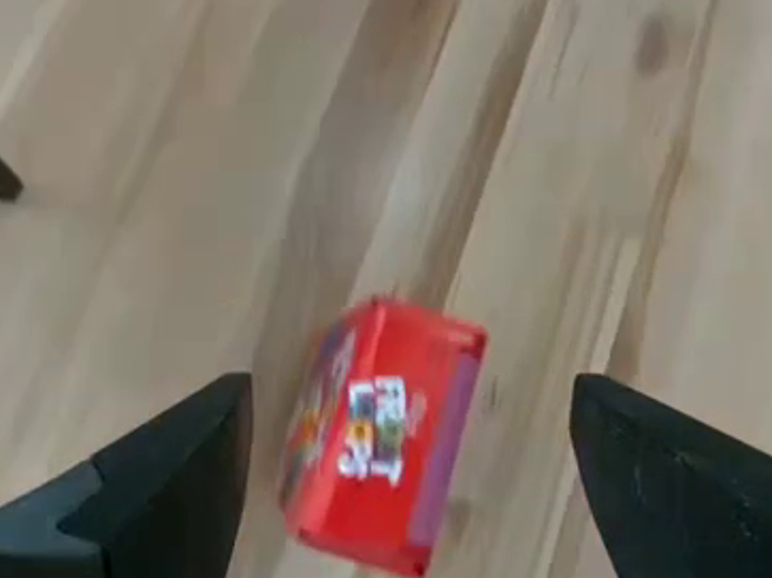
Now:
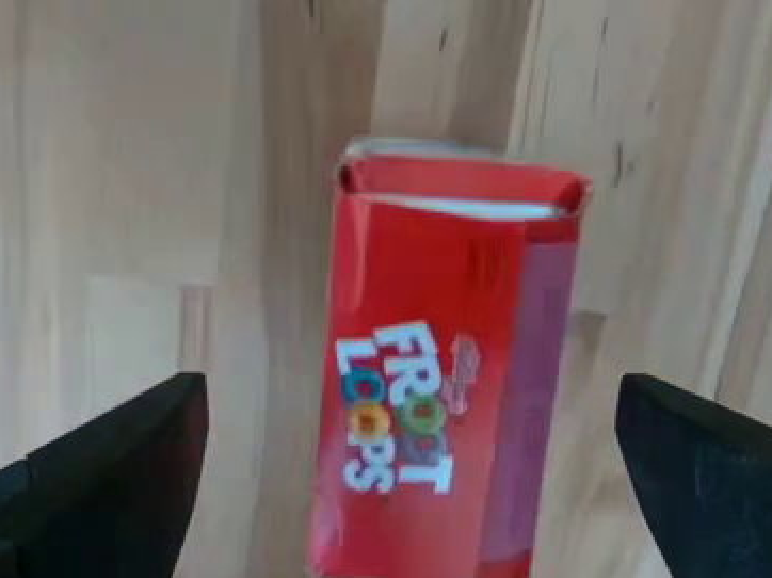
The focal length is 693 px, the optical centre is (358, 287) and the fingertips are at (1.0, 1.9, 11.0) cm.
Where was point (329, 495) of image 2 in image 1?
[327, 476]
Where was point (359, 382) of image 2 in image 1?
[360, 405]
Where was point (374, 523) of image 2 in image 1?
[349, 500]
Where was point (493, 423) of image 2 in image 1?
[427, 448]
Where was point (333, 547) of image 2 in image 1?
[322, 513]
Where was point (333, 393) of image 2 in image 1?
[343, 412]
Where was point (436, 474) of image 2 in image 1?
[391, 471]
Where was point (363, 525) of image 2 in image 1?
[343, 500]
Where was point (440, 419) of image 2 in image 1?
[400, 437]
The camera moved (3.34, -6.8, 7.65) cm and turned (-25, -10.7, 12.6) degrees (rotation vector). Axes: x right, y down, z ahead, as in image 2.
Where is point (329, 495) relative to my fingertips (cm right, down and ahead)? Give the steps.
In image 1: (327, 476)
Lens distortion: small
Without the rotation = (327, 476) rotated by (25, 10.7, -12.6) degrees = (466, 158)
Shift in y = 158 - 495 = -337 px
Pixels from centre = 158 - 287 = -129 px
Depth = (focal length * move down - pixels from centre * move ahead) / shift = (693 * (-6.8) - (-129) * 7.65) / (-337) = (-4712.4 - (-986.85)) / (-337) = -3725.55 / (-337) = 11.1 cm
Right of the camera = (x - centre x) * depth / focal length = (329 - 358) * 11.1 / 693 = -0.5 cm
Down from the camera = (y - centre y) * depth / focal length = (495 - 287) * 11.1 / 693 = 3.3 cm
Offset = (right, down, depth) - fingertips = (-0.5, 3.3, 11.1) - (1.0, 1.9, 11.0) = (-1.5, 1.4, 0.1) cm
Between the fingers? maybe
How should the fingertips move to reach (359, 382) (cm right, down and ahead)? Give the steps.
In image 1: (360, 405)
Lens distortion: small
Without the rotation = (360, 405) rotated by (25, 10.7, -12.6) degrees = (486, 79)
Shift in y = 79 - 382 = -303 px
Pixels from centre = 79 - 287 = -208 px
Depth = (focal length * move down - pixels from centre * move ahead) / shift = (693 * (-6.8) - (-208) * 7.65) / (-303) = (-4712.4 - (-1591.2)) / (-303) = -3121.2 / (-303) = 10.3 cm
Right of the camera = (x - centre x) * depth / focal length = (359 - 358) * 10.3 / 693 = 0.0 cm
Down from the camera = (y - centre y) * depth / focal length = (382 - 287) * 10.3 / 693 = 1.4 cm
Offset = (right, down, depth) - fingertips = (0.0, 1.4, 10.3) - (1.0, 1.9, 11.0) = (-1.0, -0.5, -0.7) cm
Between the fingers? yes
